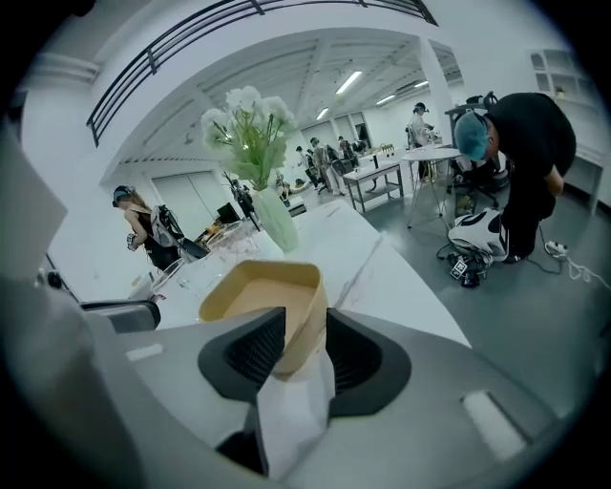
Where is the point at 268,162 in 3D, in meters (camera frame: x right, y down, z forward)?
(-0.058, -0.119, 0.206)

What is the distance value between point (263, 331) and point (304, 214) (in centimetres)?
36.8

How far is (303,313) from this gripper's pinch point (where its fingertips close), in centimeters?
5.6

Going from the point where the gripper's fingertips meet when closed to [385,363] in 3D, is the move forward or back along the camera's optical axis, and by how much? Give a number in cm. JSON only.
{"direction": "back", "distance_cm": 6.4}

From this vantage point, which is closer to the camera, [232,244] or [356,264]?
[356,264]

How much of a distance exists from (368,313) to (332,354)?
5.8 cm

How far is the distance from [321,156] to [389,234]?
8.480 ft

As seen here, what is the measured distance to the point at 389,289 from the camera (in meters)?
0.14

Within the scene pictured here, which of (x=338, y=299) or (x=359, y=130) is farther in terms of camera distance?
(x=359, y=130)

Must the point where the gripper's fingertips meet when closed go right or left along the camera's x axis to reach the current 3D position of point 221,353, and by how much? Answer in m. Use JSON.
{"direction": "left", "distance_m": 0.026}

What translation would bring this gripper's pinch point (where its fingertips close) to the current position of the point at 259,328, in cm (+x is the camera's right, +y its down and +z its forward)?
(-1.9, -0.3, -3.5)

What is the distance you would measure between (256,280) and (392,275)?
0.20 meters

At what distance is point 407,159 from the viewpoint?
86.7 centimetres

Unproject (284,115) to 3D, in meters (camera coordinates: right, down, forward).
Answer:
(-0.036, -0.200, 0.189)

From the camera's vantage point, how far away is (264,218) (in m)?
0.25

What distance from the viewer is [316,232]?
0.990 ft

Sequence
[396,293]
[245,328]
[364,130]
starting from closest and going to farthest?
1. [245,328]
2. [396,293]
3. [364,130]

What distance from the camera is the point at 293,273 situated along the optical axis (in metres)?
0.18

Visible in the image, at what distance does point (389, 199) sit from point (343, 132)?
139.33 inches

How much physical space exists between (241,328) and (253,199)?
0.22m

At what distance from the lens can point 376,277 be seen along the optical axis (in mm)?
156

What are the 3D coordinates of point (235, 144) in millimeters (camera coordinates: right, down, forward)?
(-114, -151, 194)

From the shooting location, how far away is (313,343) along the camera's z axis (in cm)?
11.6

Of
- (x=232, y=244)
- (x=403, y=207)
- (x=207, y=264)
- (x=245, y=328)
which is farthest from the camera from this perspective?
(x=403, y=207)

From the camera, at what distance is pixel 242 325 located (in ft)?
0.22

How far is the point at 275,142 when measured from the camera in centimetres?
19.6

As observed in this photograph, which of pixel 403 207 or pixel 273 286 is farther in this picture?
pixel 403 207
